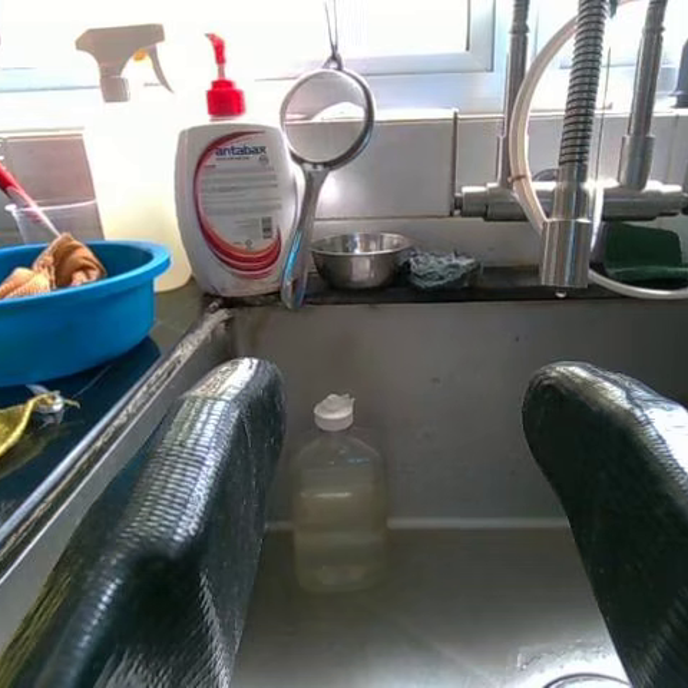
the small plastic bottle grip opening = 0.084 meters
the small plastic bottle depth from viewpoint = 0.459 meters
